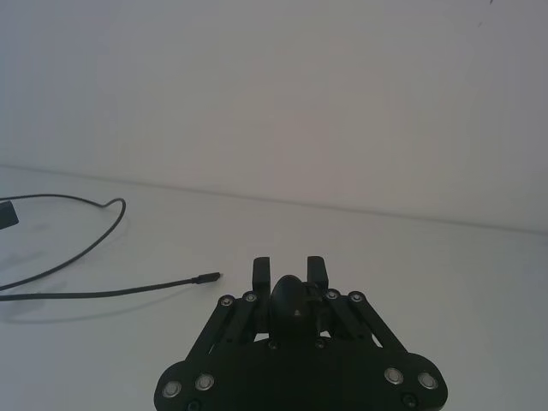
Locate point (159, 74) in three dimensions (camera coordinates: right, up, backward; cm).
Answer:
(-18.9, 21.3, -54.4)

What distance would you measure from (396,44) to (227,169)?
329 millimetres

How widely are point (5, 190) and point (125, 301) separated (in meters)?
0.397

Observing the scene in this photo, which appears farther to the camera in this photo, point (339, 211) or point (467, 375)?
point (339, 211)

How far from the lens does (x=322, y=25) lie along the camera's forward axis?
0.464m

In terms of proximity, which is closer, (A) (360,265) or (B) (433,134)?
(A) (360,265)

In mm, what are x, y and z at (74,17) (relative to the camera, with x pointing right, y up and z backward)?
(-315, 295, -522)

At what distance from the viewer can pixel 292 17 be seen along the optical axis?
18.38 inches

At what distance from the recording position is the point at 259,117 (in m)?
0.546

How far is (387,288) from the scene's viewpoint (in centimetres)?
38.4

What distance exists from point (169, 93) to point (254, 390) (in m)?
0.546

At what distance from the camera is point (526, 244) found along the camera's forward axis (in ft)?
1.590

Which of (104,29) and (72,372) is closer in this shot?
(72,372)

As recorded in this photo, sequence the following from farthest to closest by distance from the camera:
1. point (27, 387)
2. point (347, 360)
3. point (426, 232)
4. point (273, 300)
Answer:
point (426, 232)
point (27, 387)
point (273, 300)
point (347, 360)

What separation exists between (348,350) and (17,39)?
2.330 ft

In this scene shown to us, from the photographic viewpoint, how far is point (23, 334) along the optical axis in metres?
0.310

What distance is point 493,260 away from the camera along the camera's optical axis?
442 mm

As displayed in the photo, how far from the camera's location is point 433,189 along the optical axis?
54.3cm

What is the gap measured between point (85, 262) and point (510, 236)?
0.593m

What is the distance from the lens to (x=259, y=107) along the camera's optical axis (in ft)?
1.766

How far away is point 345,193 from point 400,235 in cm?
12.6

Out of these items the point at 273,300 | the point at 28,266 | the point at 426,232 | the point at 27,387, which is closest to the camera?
the point at 273,300

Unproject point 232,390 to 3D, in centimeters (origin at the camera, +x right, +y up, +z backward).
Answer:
(-1.2, -5.3, -9.6)
